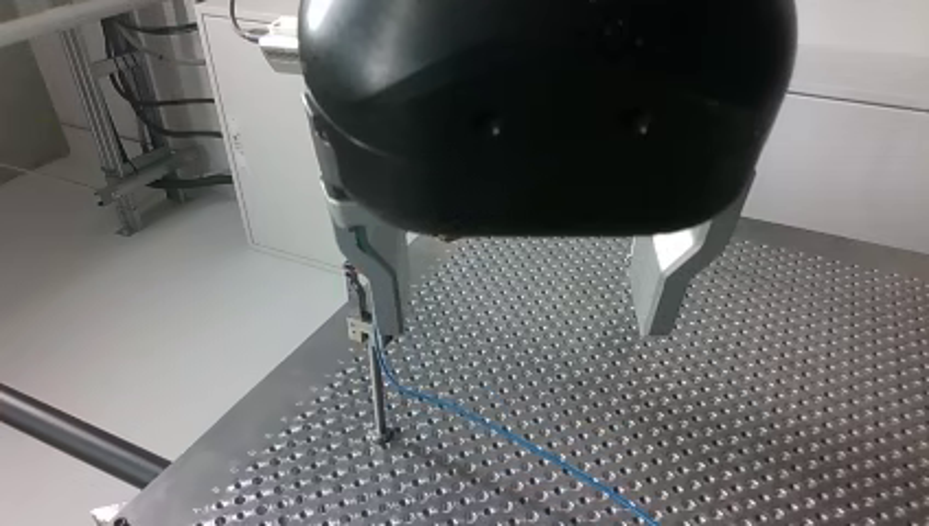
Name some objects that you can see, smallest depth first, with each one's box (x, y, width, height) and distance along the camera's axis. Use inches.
metal rod: [368, 333, 24, 112], 21.4 in
black pipe: [0, 384, 171, 105], 22.1 in
white cabinet: [197, 2, 147, 268], 72.3 in
metal rod: [92, 53, 50, 26], 74.0 in
metal rod: [61, 28, 81, 207], 74.4 in
black cable: [116, 20, 83, 15], 76.4 in
metal rod: [96, 147, 99, 59], 84.3 in
black cable: [147, 175, 85, 13], 88.0 in

